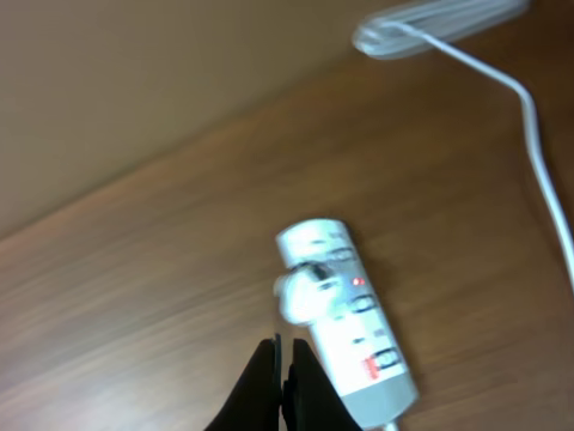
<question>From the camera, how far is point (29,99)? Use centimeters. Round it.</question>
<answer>42 cm</answer>
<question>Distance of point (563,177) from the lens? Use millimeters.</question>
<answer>387 mm</answer>
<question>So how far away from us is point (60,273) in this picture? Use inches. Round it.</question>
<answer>21 in</answer>
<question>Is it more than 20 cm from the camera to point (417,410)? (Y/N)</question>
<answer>Y</answer>
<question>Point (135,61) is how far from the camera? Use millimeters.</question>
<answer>428 mm</answer>
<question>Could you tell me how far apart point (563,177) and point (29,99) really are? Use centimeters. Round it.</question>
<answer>57 cm</answer>
